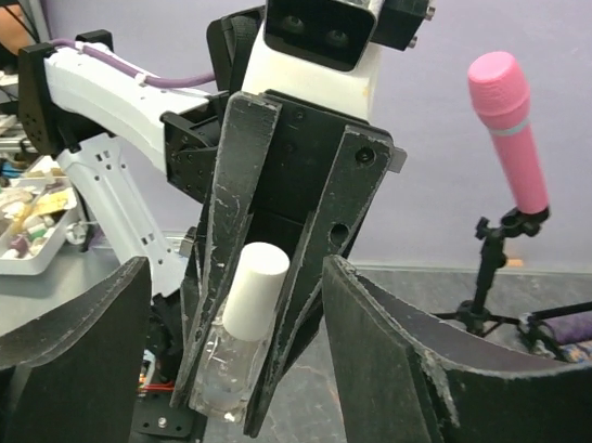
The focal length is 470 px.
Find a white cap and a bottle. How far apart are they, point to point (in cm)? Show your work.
White cap: at (261, 270), depth ≈ 14.2 cm
Bottle: at (232, 359), depth ≈ 15.9 cm
Offset across the image ≈ 3.4 cm
Depth offset = 15.9 - 14.2 = 1.7 cm
Straight-line distance = √(offset across the image² + depth offset²) = √(3.4² + 1.7²) = 3.8 cm
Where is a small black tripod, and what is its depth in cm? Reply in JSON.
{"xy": [519, 223], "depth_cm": 50.8}
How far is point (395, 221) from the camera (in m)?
0.817
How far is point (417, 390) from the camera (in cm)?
7.0
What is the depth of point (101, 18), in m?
0.691
